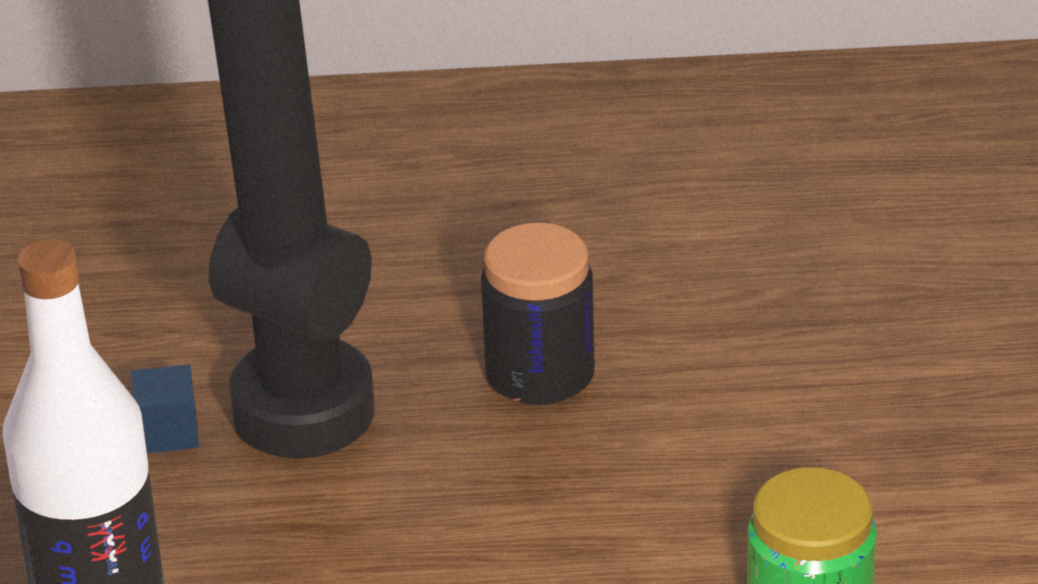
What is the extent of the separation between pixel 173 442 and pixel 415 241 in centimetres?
26.0

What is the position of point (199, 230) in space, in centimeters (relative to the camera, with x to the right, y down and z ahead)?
(-22.1, -4.2, 218.9)

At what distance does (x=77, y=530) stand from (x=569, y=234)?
418 mm

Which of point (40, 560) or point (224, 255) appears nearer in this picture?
point (40, 560)

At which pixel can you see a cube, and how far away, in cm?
(166, 407), 198.3 cm

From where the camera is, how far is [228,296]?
195.0cm

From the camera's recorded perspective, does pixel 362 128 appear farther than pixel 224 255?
Yes

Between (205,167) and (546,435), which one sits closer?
(546,435)

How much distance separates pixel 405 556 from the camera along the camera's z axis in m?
1.920

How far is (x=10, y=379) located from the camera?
2067mm

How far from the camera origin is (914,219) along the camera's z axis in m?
2.174

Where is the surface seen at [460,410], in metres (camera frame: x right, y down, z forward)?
(-0.038, 0.075, 2.028)

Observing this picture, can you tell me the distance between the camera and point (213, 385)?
6.743 feet

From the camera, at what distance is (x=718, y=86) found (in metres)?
2.310

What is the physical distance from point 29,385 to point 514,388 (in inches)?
16.04

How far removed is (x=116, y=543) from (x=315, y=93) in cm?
64.0

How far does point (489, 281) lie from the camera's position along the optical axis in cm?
198.8

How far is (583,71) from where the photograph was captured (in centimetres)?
233.0
